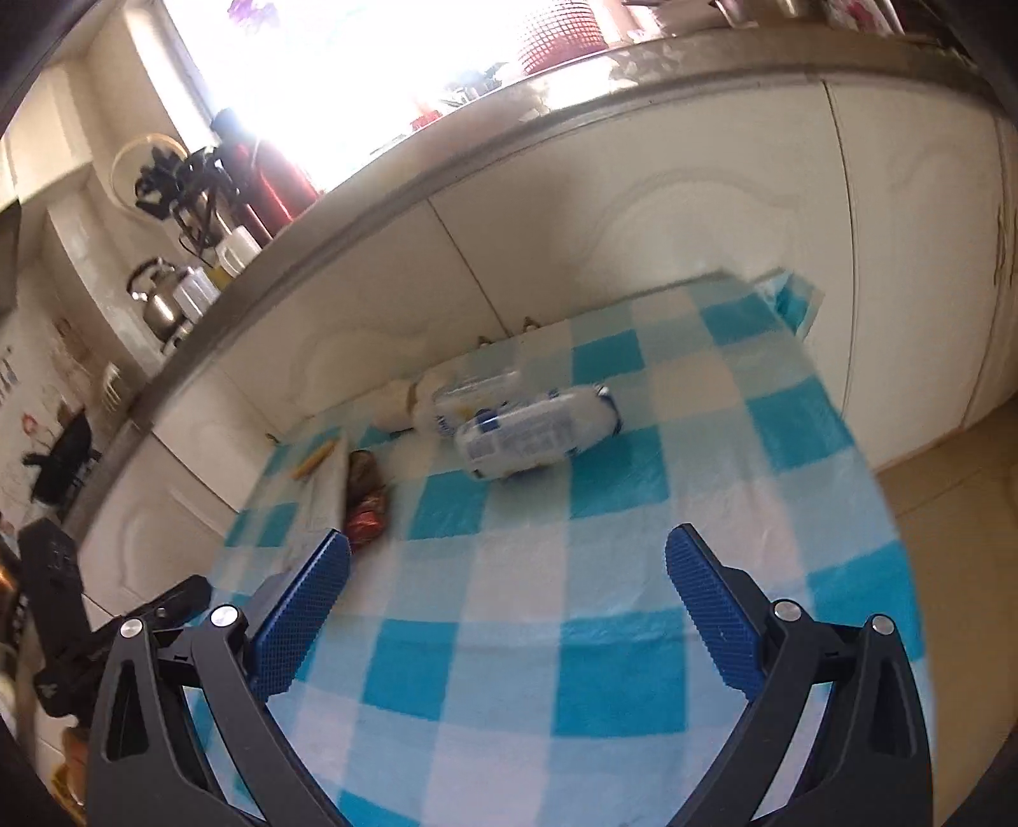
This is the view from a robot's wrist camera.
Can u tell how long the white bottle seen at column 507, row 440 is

around 3.7 in

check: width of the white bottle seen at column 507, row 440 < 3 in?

yes

